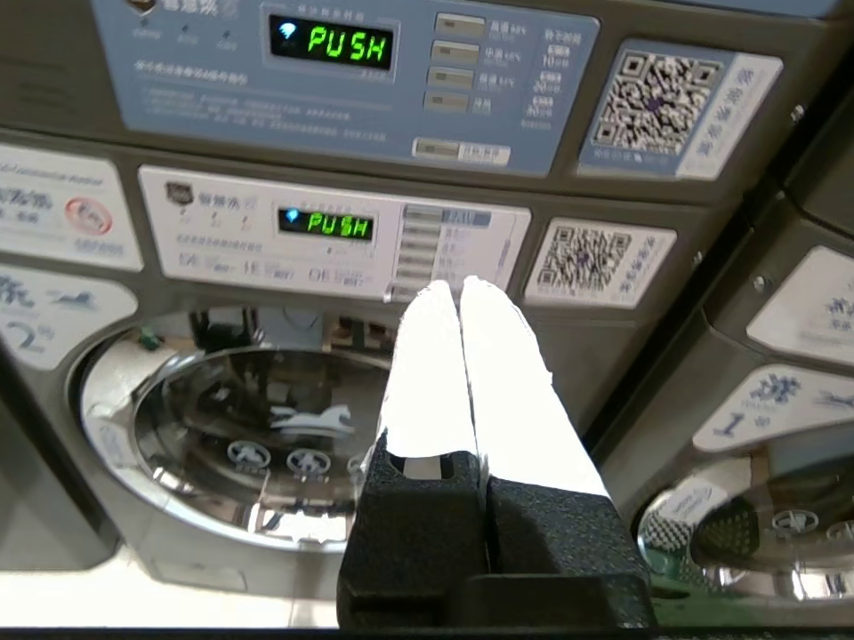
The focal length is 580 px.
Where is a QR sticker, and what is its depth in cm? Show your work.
Location: (662, 85)
Edge pixels: (652, 151), (665, 55)
Size in pixels = √((665 − 652)² + (151 − 55)²) = 97 px
Physical size ≈ 6.2 cm
Depth = focal length × physical size ÷ size in pixels = 580 × 6.2 ÷ 97 = 37.1 cm
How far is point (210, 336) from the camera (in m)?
0.54
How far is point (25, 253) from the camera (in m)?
0.47
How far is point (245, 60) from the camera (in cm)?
33.5
